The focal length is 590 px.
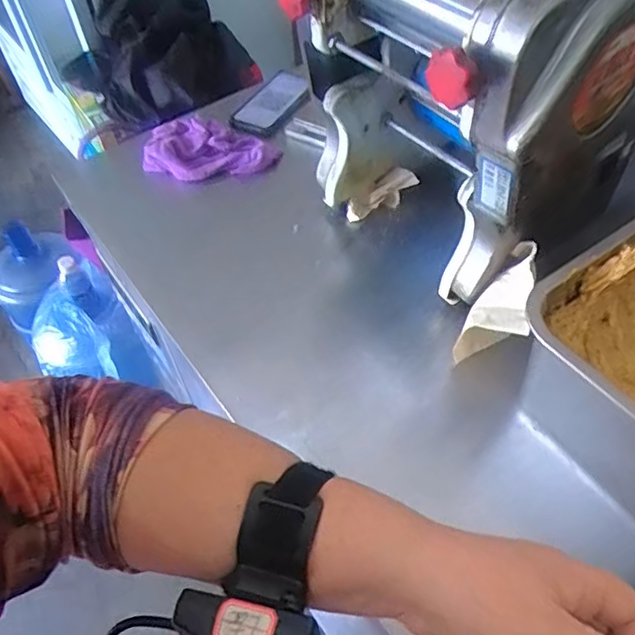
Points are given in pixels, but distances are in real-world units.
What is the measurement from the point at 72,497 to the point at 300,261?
0.656m

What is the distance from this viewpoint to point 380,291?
2.612ft

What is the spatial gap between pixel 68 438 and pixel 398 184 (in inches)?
24.94

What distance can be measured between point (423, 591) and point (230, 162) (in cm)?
74.6

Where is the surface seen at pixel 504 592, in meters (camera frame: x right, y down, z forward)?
(0.082, 0.121, 0.260)

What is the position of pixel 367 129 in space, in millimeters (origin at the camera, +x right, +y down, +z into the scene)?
(65, -242, 760)

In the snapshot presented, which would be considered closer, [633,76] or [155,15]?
[633,76]

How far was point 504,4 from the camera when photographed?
0.444m

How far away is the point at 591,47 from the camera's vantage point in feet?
1.500

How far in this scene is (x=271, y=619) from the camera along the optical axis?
0.270m

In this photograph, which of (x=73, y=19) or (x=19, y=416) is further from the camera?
(x=73, y=19)

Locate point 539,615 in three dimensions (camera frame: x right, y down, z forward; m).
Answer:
(0.096, 0.129, 0.256)

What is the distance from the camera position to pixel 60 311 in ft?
4.017

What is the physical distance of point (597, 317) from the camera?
1.818ft

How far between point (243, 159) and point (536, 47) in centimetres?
52.9

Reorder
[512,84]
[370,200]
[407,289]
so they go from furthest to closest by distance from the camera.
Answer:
[370,200] > [407,289] > [512,84]

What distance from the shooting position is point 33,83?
1.805 meters

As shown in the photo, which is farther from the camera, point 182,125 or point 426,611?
point 182,125

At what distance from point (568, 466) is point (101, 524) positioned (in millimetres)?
454

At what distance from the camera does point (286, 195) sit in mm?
879

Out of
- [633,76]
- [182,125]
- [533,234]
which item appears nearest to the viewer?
[633,76]

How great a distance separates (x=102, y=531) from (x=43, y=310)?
3.502 ft

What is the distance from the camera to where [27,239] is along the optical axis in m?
1.334
